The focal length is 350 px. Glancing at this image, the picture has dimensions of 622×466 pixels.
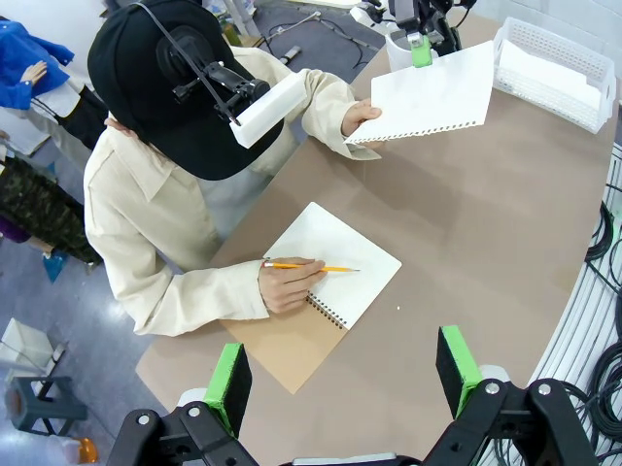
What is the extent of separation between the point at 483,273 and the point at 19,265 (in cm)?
293.2

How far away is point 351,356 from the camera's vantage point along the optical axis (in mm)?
529

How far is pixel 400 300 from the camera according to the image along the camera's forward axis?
544 mm

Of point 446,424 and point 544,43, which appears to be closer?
point 446,424

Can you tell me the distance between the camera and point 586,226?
0.50 meters

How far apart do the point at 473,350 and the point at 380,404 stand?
6.49 inches

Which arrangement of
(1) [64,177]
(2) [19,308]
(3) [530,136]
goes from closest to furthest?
(3) [530,136] < (2) [19,308] < (1) [64,177]

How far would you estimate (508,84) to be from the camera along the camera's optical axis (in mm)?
616

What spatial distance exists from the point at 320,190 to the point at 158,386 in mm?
481

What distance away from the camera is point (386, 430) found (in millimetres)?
473

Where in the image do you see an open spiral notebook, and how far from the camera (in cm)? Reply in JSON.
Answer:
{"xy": [336, 262], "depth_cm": 59.3}

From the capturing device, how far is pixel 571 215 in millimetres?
513

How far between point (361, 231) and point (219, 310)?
0.27 meters

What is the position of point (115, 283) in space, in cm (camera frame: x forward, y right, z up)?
(55.3, -34.4, -8.0)

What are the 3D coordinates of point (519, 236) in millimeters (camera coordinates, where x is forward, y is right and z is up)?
(529, 354, 3)

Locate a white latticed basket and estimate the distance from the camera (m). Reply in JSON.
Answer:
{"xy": [559, 44], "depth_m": 0.584}

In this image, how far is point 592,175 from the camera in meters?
0.52

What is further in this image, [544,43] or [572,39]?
[572,39]

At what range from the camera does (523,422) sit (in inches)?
3.28
